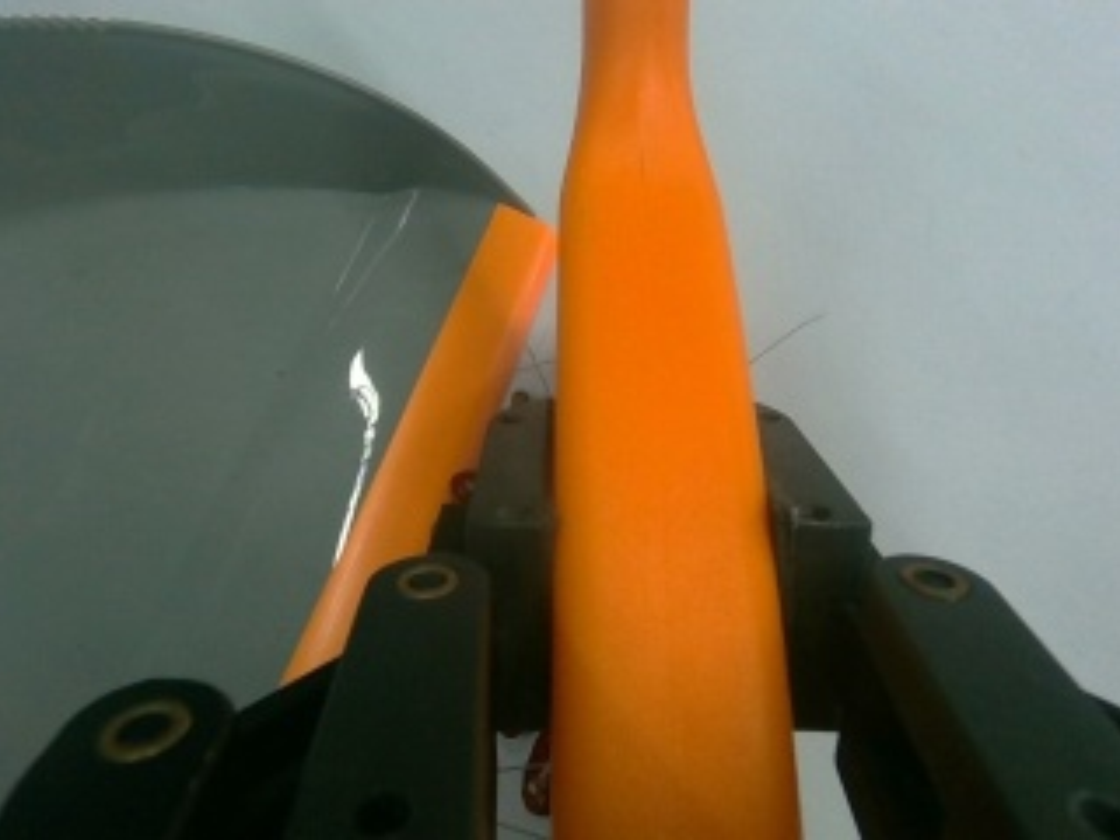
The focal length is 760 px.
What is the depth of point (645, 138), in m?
0.113
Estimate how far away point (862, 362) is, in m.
0.171
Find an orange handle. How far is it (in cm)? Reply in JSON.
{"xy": [673, 743], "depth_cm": 6.8}
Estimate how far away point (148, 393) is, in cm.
15.6
